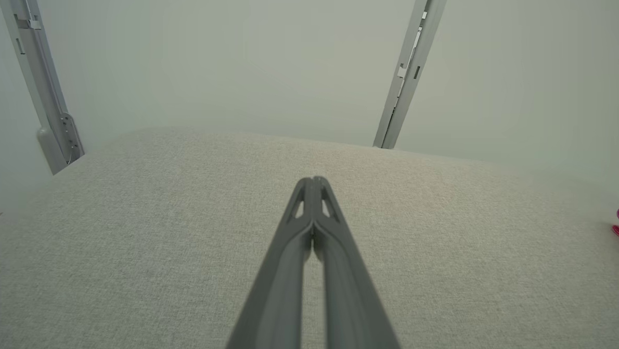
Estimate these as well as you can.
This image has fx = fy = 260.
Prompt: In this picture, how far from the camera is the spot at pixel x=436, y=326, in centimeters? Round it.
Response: The depth is 22 centimeters.

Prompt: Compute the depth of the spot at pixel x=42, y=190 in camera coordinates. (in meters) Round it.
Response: Roughly 0.30 meters from the viewpoint.

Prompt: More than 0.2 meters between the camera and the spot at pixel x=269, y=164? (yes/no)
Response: Yes.

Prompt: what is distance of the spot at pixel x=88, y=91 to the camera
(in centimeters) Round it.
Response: The camera is 71 centimeters from the spot at pixel x=88, y=91.

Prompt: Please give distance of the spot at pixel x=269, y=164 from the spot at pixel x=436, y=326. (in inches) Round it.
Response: approx 11 inches

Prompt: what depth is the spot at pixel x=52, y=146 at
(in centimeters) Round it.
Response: It's roughly 66 centimeters from the lens.

